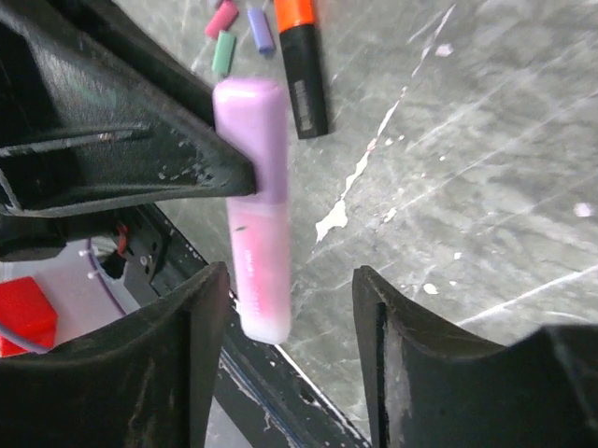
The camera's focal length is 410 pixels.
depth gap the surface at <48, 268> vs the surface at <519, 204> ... 41.8 centimeters
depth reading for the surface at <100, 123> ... 13.0 centimeters
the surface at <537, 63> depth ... 19.8 centimeters
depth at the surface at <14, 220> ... 35.0 centimeters
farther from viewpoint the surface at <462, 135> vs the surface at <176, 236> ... The surface at <176, 236>
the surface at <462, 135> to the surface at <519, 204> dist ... 4.9 centimeters
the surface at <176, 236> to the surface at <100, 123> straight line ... 29.4 centimeters
